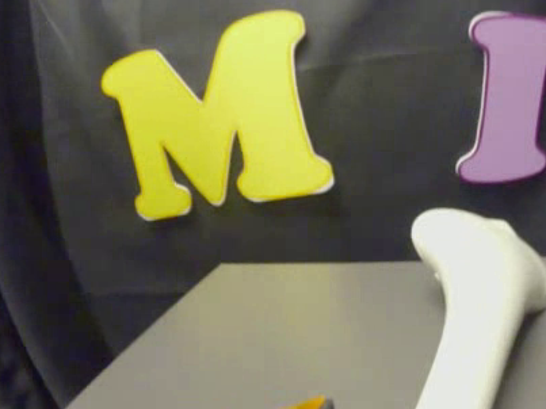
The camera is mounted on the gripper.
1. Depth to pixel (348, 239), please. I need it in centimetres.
66.9
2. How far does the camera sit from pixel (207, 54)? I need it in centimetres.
65.3
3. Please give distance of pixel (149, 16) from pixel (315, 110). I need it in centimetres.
37.5
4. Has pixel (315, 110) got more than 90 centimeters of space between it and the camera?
Nope.
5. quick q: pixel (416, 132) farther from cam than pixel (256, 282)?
Yep.
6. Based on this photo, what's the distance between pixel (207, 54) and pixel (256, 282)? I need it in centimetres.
43.3
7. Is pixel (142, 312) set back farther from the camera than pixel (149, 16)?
Yep.
